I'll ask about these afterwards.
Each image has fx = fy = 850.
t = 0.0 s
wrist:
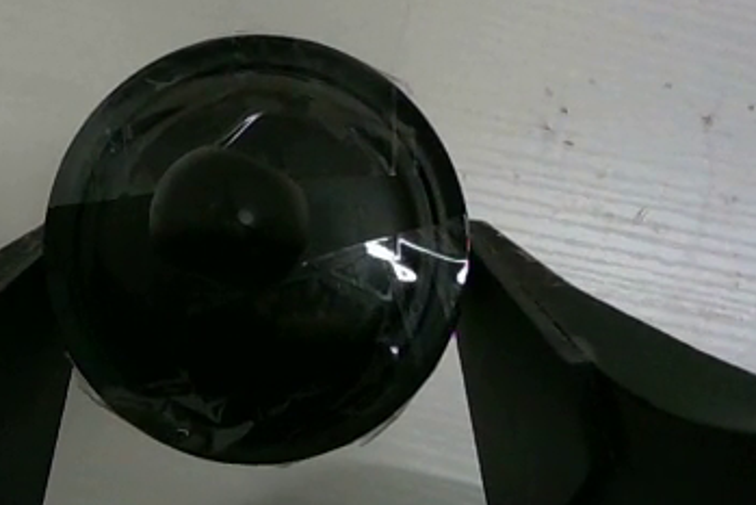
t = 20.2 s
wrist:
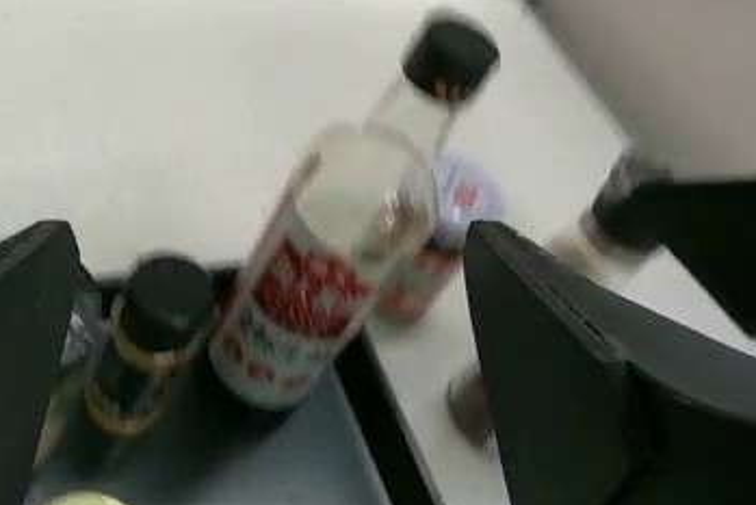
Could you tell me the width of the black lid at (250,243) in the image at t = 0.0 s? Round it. 0.06m
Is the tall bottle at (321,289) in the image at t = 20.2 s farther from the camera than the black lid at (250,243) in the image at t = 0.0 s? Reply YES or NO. YES
